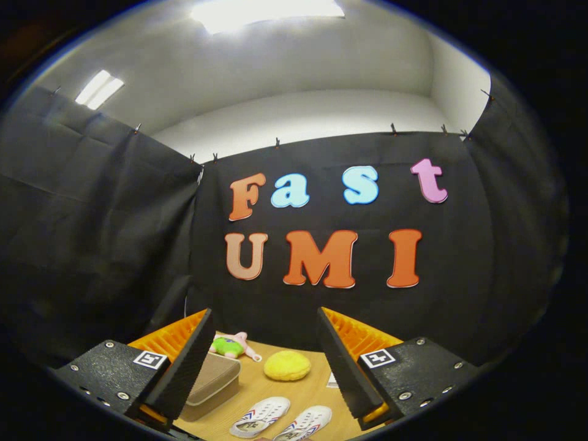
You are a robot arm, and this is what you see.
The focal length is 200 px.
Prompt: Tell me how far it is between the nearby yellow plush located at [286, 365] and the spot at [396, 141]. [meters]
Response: 1.359 meters

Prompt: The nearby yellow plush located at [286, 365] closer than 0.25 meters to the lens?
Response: no

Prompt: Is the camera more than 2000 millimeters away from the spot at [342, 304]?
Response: no

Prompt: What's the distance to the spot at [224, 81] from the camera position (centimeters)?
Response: 192.2 centimeters

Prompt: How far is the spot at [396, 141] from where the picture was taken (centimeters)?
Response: 102.3 centimeters

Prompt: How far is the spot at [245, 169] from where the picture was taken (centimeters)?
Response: 140.3 centimeters

